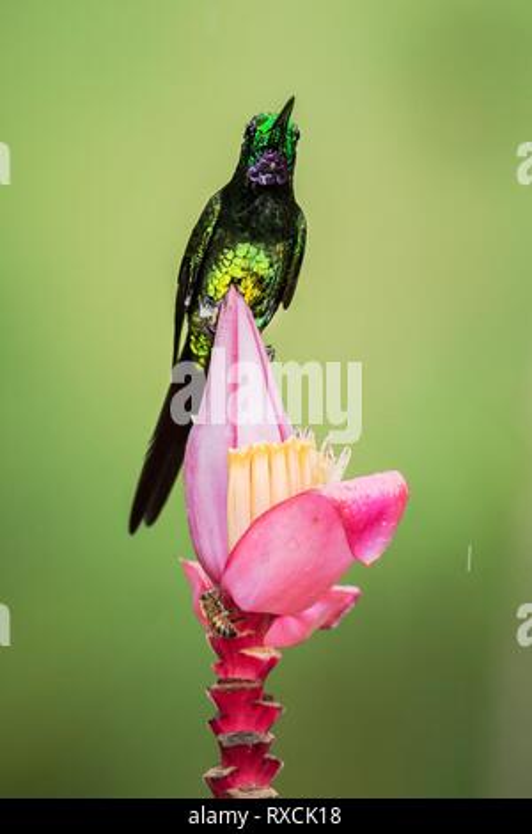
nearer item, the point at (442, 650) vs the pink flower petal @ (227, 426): The pink flower petal @ (227, 426).
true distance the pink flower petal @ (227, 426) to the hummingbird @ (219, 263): 11.6 centimetres.
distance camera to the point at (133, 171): 53.3 centimetres.
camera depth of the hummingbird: 47.4 centimetres.
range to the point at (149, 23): 53.4 centimetres.
